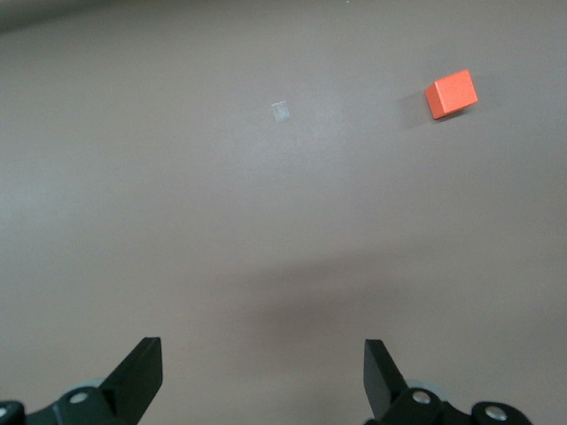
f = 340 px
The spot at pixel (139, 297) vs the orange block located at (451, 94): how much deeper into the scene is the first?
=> 11.8 cm
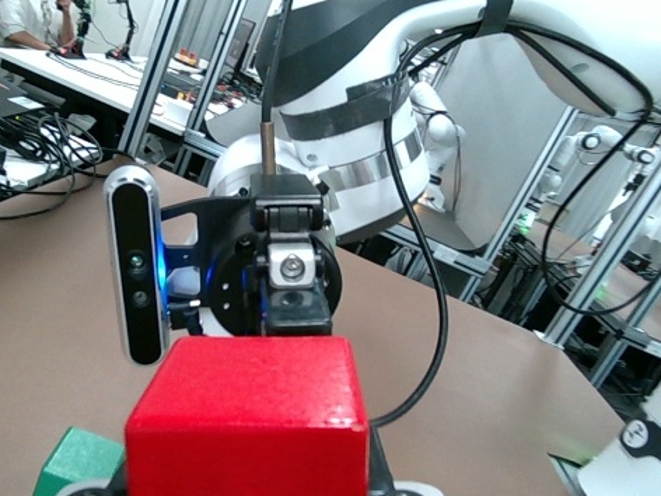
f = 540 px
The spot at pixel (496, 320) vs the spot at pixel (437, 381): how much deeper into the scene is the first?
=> 48.5 cm
